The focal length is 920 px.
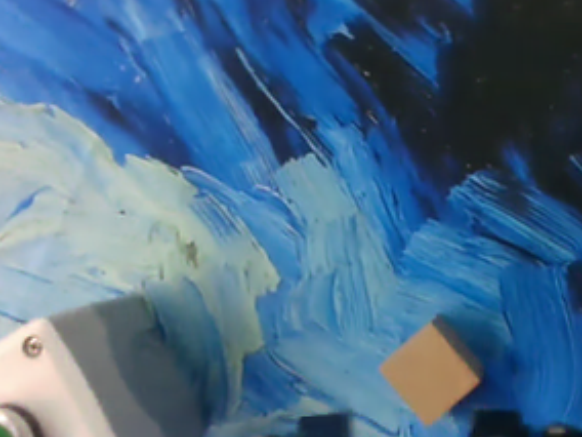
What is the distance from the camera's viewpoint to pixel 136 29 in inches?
16.74

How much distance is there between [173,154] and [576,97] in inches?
7.01

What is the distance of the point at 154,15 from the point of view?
16.64 inches

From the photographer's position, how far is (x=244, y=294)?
41.3 centimetres

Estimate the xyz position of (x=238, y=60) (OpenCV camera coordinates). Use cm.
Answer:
(-2.3, -7.0, 41.2)

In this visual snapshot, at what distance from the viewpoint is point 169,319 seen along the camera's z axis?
42.5cm

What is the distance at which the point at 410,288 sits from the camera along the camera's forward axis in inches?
15.49

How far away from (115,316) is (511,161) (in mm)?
177

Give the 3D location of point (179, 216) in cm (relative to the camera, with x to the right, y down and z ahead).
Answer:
(-4.9, -0.1, 42.1)

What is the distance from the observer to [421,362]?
14.39 inches

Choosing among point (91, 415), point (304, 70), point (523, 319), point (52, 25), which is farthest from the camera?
point (52, 25)

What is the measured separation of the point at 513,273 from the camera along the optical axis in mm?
378

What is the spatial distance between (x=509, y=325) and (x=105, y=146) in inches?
7.70

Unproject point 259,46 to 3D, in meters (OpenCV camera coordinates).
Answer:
(-0.014, -0.076, 0.409)

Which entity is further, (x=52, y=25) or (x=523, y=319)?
(x=52, y=25)

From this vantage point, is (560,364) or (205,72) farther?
(205,72)

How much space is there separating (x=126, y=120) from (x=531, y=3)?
0.186m

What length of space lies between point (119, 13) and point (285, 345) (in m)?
0.166

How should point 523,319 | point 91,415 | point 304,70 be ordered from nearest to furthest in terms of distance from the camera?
point 91,415 < point 523,319 < point 304,70

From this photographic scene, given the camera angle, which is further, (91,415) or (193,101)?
(193,101)

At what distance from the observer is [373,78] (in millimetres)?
395

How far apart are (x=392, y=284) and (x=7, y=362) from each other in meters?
0.151

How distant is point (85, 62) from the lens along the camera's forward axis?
1.417ft
